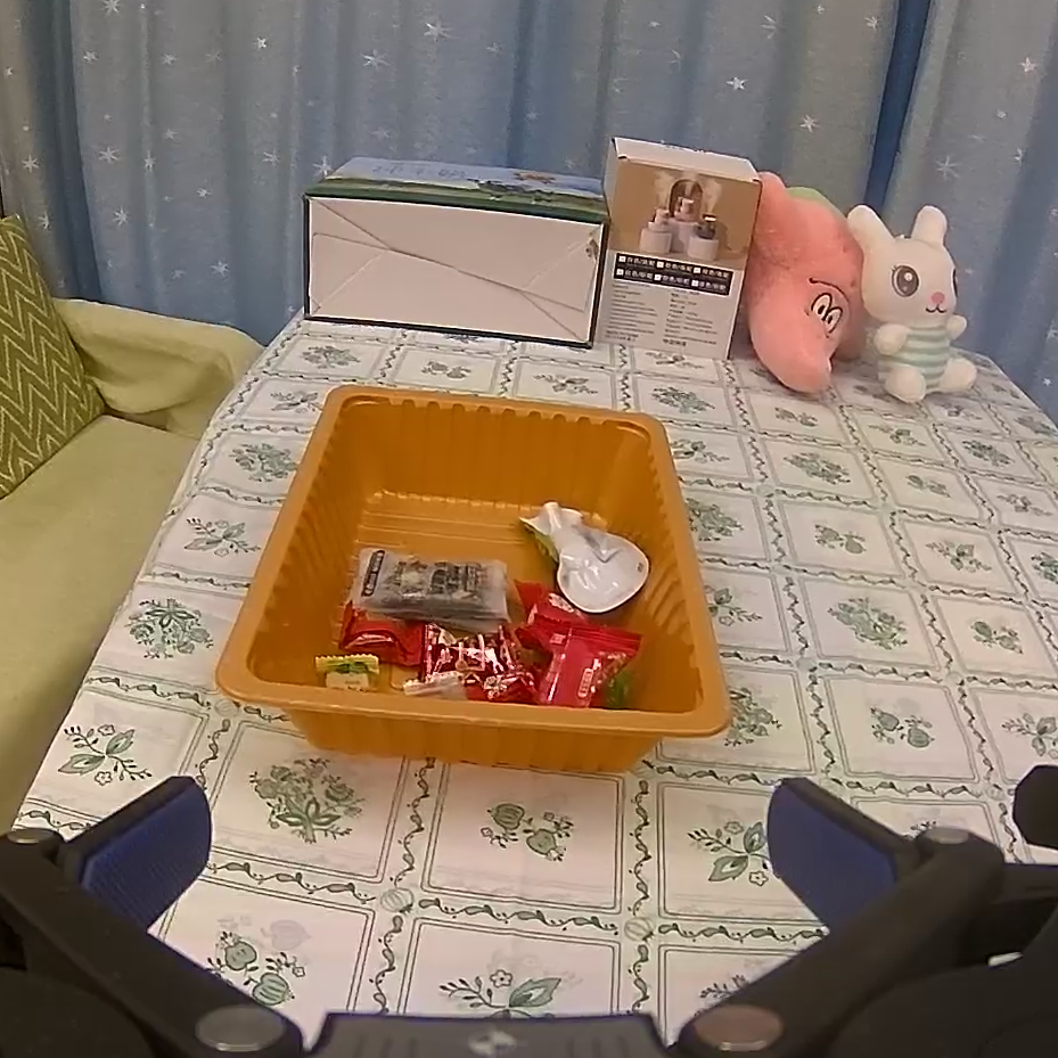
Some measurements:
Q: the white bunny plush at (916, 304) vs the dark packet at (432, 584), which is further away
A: the white bunny plush
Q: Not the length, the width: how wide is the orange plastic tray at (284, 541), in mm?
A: ~215 mm
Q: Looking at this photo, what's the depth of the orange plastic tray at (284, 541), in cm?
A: ~41.2 cm
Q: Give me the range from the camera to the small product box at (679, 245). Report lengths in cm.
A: ~72.3 cm
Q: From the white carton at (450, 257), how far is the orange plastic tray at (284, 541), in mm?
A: ~421 mm
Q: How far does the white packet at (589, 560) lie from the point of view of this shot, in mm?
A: ~467 mm
